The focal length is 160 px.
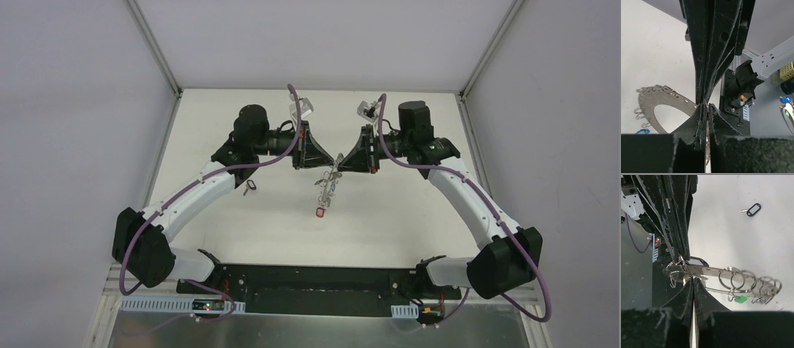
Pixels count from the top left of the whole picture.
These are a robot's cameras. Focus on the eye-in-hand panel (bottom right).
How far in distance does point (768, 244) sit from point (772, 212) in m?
0.10

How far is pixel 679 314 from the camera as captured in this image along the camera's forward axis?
68 millimetres

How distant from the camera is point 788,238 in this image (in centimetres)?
39.5

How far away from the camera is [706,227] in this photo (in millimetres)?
529

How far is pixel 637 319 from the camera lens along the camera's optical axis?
0.03 metres

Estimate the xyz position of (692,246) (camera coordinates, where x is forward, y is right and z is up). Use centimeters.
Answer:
(52.3, -5.3, 4.9)

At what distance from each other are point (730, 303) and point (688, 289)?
1.009ft

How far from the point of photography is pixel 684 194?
0.12 m

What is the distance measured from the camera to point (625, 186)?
6.08 inches

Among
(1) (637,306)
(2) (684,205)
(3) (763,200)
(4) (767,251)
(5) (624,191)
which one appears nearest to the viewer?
(2) (684,205)

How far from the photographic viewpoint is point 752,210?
461mm

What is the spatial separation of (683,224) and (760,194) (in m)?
0.43

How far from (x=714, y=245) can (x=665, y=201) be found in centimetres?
37.2

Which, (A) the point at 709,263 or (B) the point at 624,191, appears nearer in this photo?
(B) the point at 624,191

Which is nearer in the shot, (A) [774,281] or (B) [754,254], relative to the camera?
(A) [774,281]

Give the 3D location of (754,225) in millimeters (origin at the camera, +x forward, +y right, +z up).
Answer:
(450, 130, 101)

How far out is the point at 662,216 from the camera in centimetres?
12.1
